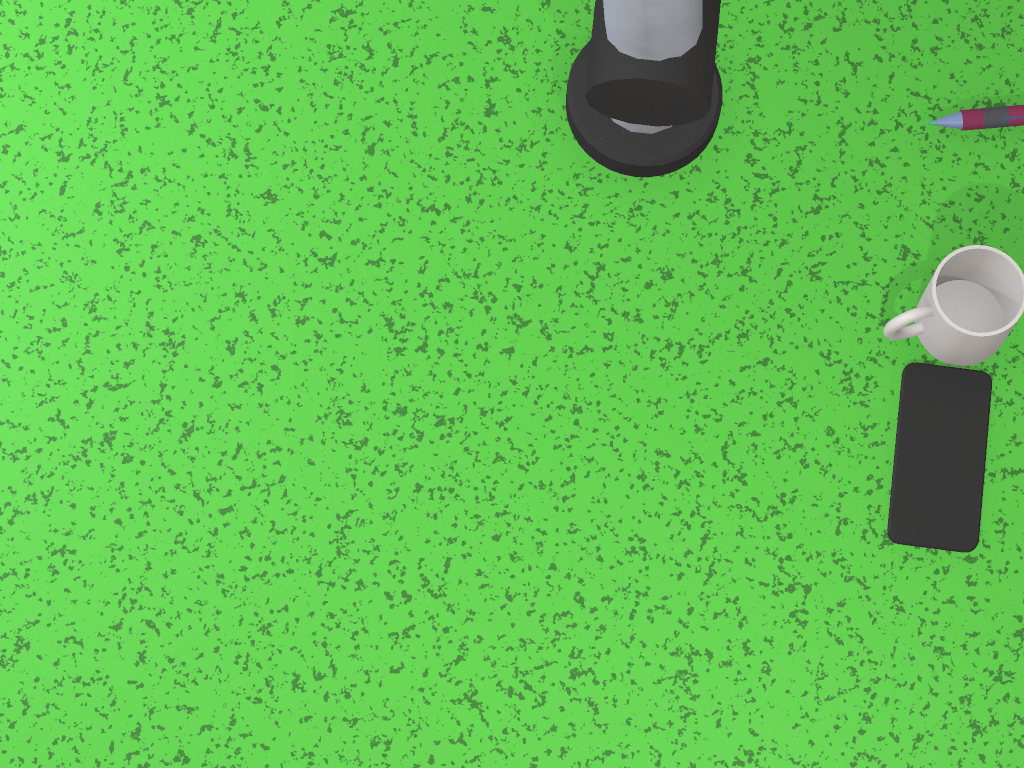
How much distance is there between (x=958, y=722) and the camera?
2.174 m

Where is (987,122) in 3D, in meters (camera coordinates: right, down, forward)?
(0.398, -0.219, 2.294)

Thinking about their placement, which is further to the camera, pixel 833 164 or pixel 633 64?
pixel 833 164

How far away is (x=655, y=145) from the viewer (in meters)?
2.262

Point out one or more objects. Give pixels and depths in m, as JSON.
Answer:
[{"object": "mug", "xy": [965, 306], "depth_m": 2.262}]

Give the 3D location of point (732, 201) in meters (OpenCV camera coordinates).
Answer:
(0.184, -0.152, 2.287)

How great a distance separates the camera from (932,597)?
7.219 feet

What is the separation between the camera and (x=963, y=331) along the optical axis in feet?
7.120

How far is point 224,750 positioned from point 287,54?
59.0cm

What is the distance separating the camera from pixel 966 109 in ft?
7.548

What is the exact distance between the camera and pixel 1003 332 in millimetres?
2175

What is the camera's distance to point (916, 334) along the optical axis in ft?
7.335

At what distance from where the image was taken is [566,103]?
2289 mm

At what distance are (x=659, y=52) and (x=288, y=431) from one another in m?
0.435

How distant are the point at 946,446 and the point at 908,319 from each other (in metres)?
0.116

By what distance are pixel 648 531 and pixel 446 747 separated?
9.38 inches
